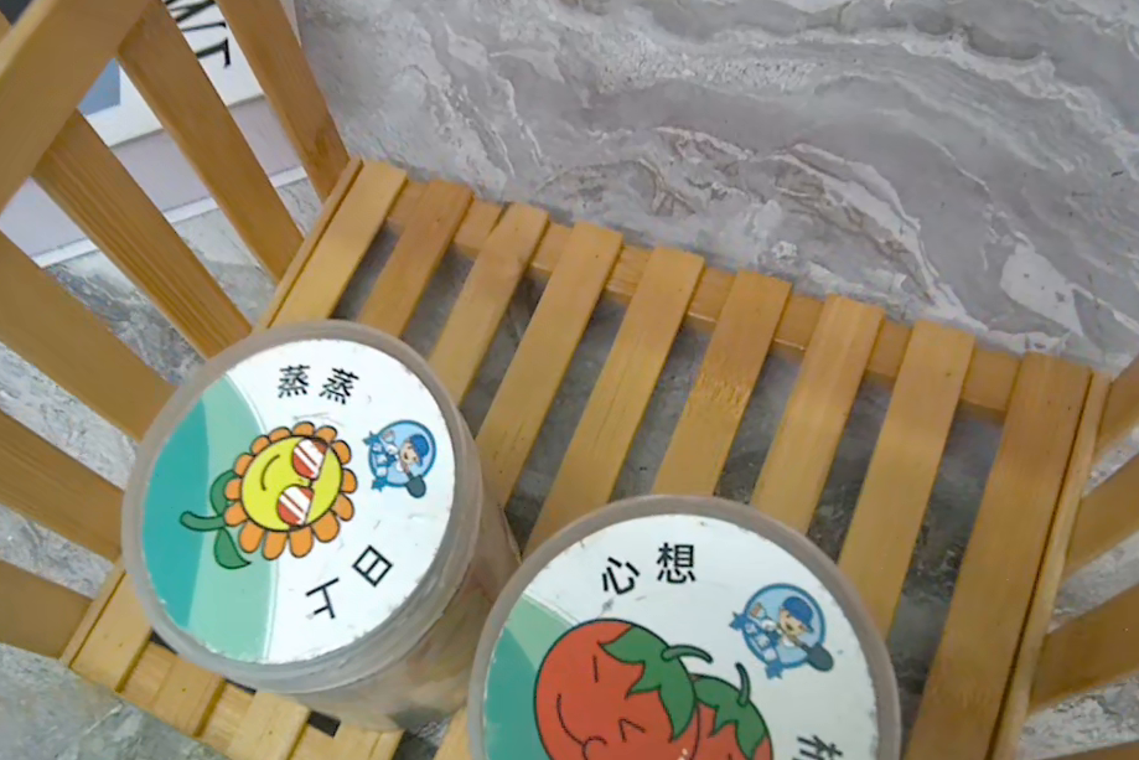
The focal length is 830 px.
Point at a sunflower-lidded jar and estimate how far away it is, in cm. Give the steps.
Pixel: (314, 542)
Opposite edges: (257, 690), (392, 338)
Span in the image = sqrt((392 - 257)**2 + (690 - 338)**2) = 377 px
True span ~ 8.2 cm
Distance = focal length * true span / span in the image = 830 * 8.2 / 377 = 18.1 cm
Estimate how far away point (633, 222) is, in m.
0.33
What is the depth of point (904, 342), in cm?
27.8
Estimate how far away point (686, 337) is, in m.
0.30
